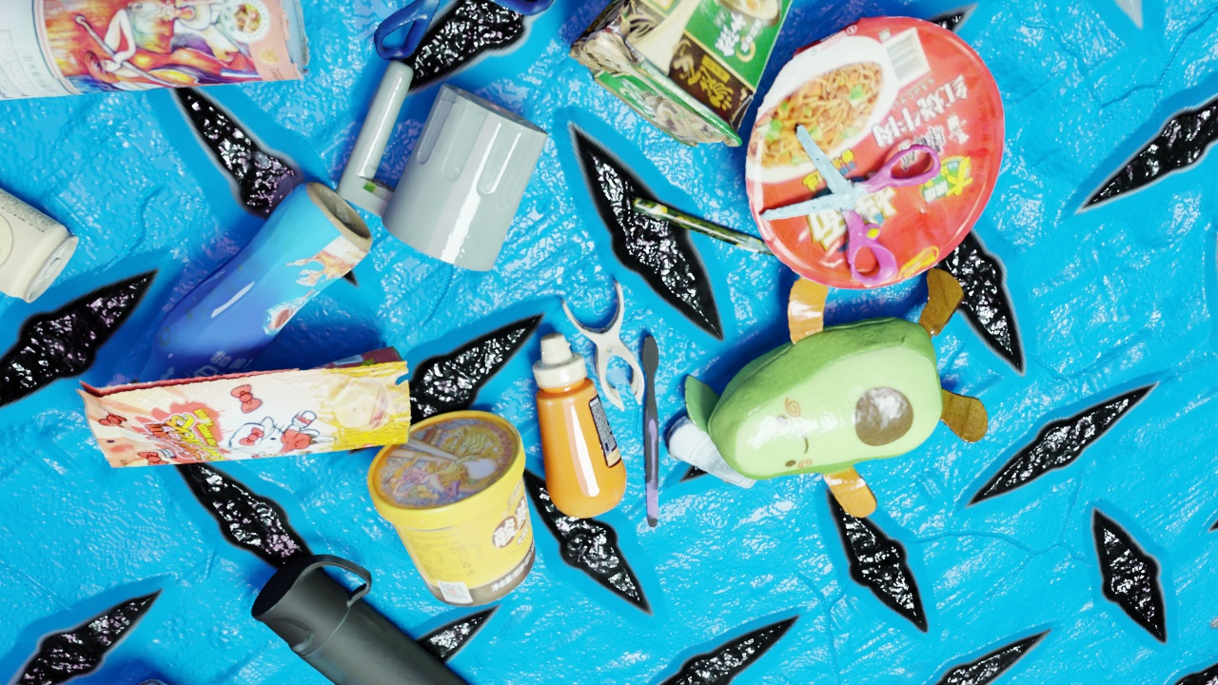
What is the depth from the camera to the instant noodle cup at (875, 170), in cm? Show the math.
Edges: (875, 17), (875, 287)
Physical size across the view ≈ 19.9 cm
Size in the image = 287 - 17 = 270 px
Focal length ≈ 870 px
Depth = focal length * physical size / size in the image = 870 * 19.9 / 270 = 64.1 cm
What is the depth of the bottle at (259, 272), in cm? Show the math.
Edges: (153, 380), (340, 197)
Physical size across the view ≈ 18.6 cm
Size in the image = sqrt((340 - 153)^2 + (380 - 197)^2) = 262 px
Depth = focal length * physical size / size in the image = 870 * 18.6 / 262 = 61.8 cm
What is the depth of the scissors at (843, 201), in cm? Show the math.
Edges: (923, 144), (864, 285)
Physical size across the view ≈ 10.7 cm
Size in the image = sqrt((923 - 864)^2 + (285 - 144)^2) = 153 px
Depth = focal length * physical size / size in the image = 870 * 10.7 / 153 = 60.8 cm
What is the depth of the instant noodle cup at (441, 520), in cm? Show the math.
Edges: (458, 410), (458, 605)
Physical size across the view ≈ 15.2 cm
Size in the image = 605 - 410 = 195 px
Depth = focal length * physical size / size in the image = 870 * 15.2 / 195 = 67.8 cm
